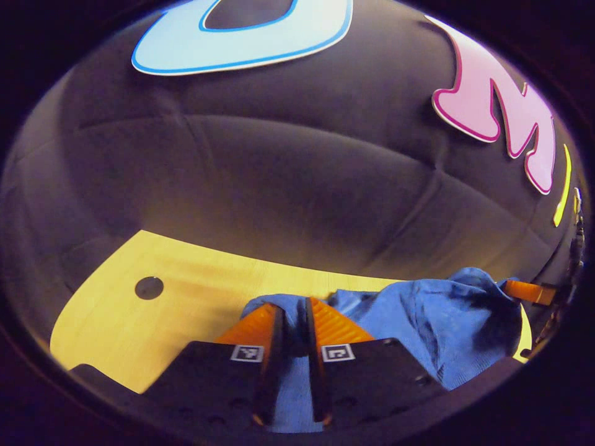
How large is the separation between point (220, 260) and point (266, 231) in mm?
116

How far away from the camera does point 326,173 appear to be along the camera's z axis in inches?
9.53

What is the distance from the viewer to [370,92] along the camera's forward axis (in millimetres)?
170

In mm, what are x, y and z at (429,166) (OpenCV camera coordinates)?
(175, -85, 210)

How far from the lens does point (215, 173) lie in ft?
0.872

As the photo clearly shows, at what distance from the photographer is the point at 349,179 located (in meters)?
0.242

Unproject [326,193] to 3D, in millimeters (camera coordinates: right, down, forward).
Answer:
(39, -44, 258)

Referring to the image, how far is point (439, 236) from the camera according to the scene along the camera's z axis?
0.273 m

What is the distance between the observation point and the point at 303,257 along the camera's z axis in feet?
1.107

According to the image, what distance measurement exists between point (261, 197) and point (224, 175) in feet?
0.218

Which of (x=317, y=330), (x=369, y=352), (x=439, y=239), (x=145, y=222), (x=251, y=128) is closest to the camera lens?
(x=369, y=352)

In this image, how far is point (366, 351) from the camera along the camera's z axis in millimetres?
62

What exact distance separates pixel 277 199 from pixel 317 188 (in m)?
0.058

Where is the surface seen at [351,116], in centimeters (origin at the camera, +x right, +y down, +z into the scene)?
(6.4, -14.1, 19.3)

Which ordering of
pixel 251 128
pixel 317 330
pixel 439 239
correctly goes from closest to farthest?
pixel 317 330
pixel 251 128
pixel 439 239

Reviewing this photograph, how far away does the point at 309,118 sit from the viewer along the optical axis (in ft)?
0.663

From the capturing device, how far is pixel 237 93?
19.1cm

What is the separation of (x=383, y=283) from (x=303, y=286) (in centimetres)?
16.3

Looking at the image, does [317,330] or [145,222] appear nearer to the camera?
[317,330]

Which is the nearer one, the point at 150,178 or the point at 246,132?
the point at 246,132

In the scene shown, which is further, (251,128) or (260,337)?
(251,128)

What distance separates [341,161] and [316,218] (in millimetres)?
99

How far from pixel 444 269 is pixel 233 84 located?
51.5cm
